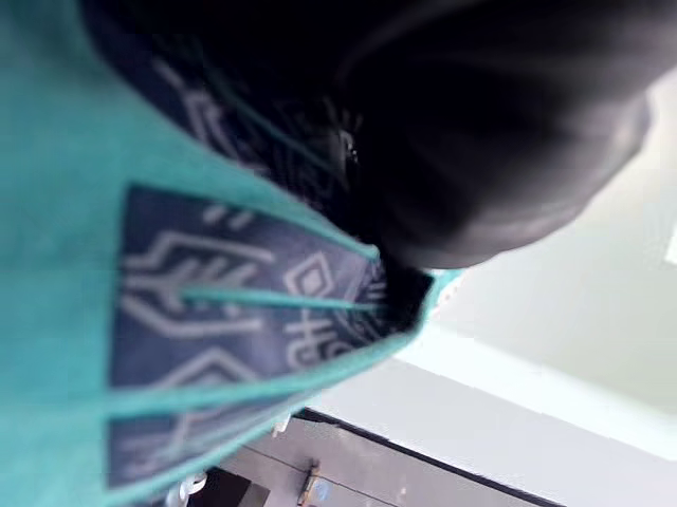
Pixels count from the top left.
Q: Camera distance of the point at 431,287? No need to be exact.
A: Estimated at 3 inches.
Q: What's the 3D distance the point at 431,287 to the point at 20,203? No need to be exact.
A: They're about 3 inches apart.
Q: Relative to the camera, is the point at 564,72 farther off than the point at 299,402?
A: nope
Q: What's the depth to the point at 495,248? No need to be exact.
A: About 3 inches.
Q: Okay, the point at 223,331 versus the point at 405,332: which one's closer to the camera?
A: The point at 223,331 is closer.
